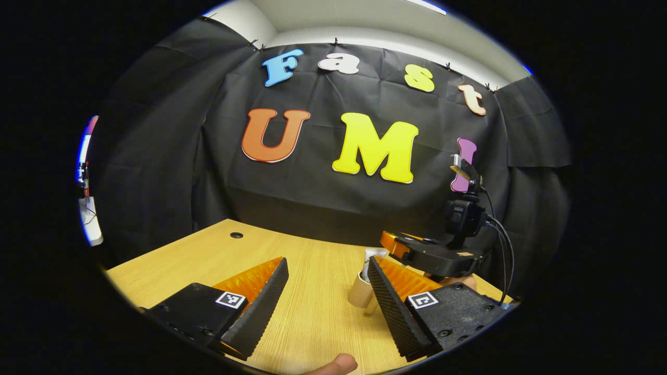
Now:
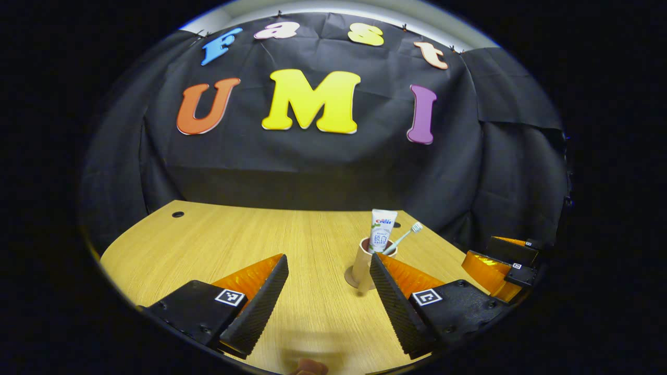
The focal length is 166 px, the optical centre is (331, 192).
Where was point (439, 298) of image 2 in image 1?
on the gripper
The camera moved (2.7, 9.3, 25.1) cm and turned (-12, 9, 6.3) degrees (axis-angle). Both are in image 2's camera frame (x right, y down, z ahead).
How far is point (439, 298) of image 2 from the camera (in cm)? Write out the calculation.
Same point in image 1: it moves with the camera, so can't triangulate
Depth ~ 5.2 cm
